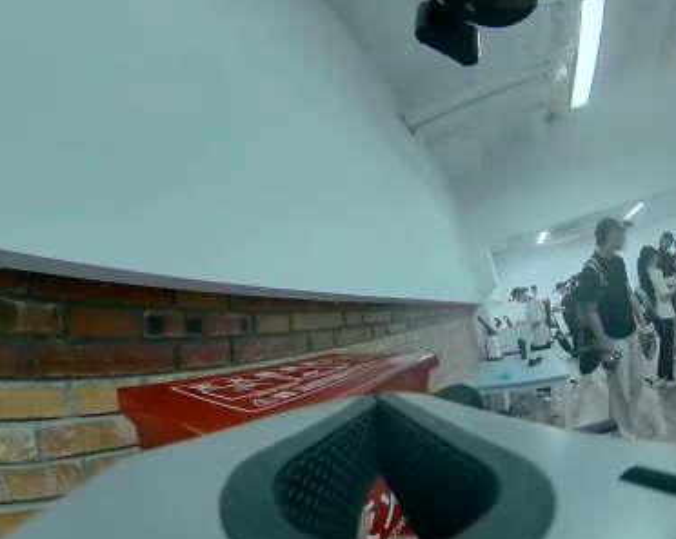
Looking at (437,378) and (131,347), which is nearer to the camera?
(131,347)

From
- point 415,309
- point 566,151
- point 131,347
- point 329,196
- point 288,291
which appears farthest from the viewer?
point 566,151

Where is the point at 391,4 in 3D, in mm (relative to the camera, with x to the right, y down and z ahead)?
(276, -1622, 1242)

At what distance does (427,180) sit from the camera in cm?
192.4

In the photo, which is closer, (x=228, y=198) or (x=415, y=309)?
(x=228, y=198)

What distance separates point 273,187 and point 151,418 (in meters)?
0.49

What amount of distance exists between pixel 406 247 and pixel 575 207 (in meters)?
2.49

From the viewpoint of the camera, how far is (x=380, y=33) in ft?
4.71

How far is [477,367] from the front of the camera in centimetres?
228.0

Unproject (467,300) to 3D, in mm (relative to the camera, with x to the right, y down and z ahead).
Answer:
(1064, 264, 2097)

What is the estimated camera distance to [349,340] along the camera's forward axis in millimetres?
897

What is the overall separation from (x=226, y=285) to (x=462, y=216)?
2999 mm

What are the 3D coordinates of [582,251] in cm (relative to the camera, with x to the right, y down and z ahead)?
(355.6, -24.0, 309.7)

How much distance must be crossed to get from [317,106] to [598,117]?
3.14m

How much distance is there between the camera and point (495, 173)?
2675 millimetres

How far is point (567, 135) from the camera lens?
2.19 m

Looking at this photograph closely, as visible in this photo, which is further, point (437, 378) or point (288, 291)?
point (437, 378)

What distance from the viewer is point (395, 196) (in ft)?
4.00

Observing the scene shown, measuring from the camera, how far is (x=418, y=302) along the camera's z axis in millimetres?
1221

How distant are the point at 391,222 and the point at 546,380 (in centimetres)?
164.0

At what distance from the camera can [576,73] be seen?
126.4 cm

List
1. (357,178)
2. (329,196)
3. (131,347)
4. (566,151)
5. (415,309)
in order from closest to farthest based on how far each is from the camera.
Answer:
(131,347) → (329,196) → (357,178) → (415,309) → (566,151)

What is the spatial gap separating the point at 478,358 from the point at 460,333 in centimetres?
70.2
